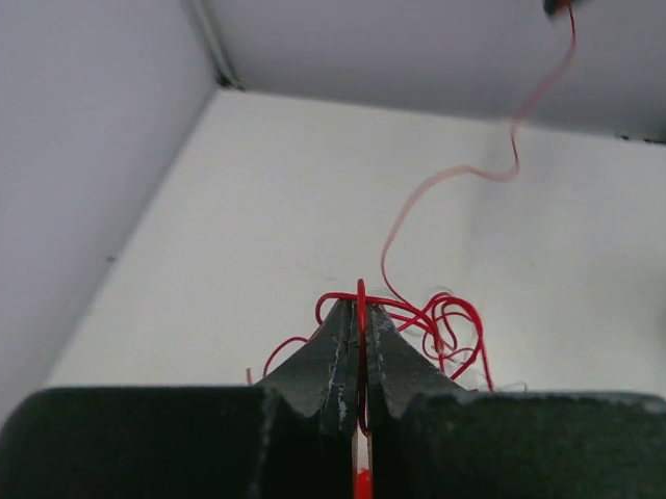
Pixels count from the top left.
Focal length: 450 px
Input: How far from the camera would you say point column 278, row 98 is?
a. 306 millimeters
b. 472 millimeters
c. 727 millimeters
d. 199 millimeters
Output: c. 727 millimeters
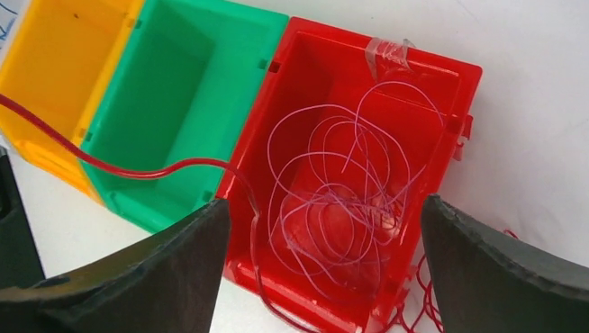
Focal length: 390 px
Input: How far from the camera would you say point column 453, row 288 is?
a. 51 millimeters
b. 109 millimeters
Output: b. 109 millimeters
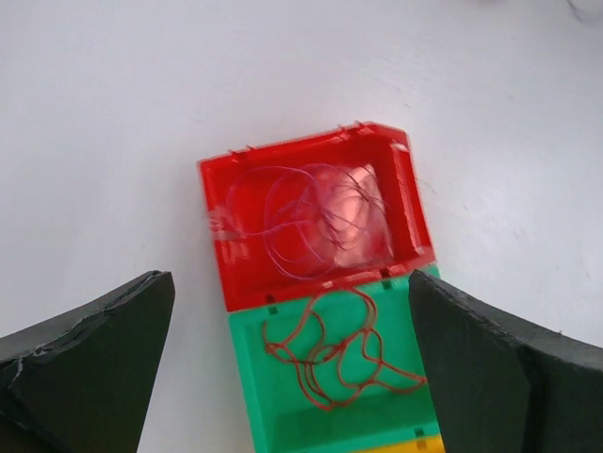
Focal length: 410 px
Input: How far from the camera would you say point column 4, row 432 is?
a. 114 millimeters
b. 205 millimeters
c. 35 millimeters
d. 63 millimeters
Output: d. 63 millimeters
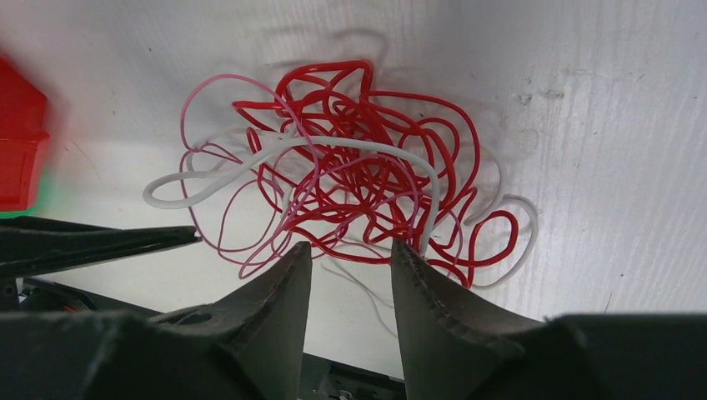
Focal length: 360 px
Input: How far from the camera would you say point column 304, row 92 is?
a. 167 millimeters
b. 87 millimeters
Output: a. 167 millimeters
